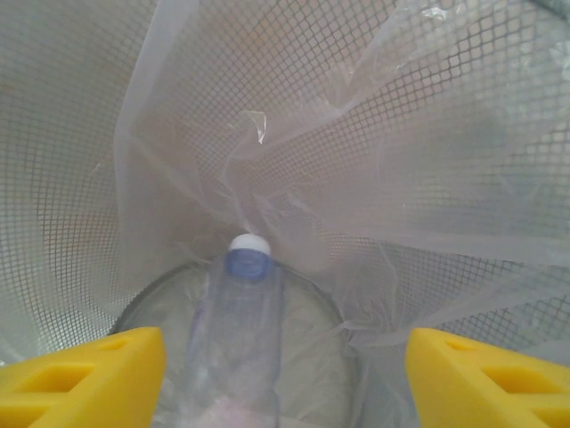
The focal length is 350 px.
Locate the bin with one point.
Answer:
(80, 178)

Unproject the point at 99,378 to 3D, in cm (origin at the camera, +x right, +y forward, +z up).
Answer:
(-3.4, 6.5, -3.0)

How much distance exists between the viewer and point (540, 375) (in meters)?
0.068

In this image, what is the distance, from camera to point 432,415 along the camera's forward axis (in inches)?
3.16

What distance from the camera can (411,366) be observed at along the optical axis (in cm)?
9.3

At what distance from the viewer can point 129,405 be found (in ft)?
0.242

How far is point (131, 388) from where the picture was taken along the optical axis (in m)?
0.075

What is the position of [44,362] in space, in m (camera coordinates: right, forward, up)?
(-0.048, 0.071, -0.030)

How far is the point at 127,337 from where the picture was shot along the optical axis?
82 mm

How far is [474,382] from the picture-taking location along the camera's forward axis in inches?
2.54

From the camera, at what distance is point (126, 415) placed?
73mm
